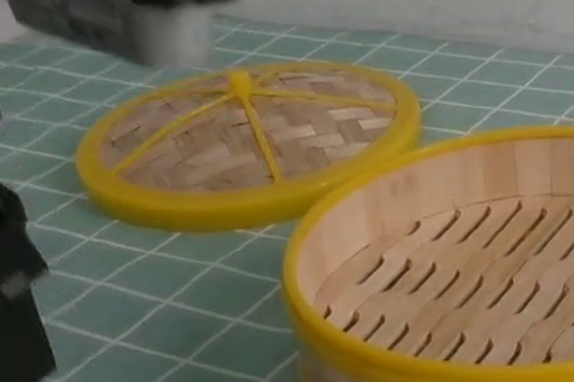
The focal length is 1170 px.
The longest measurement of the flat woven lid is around 7.8 in.
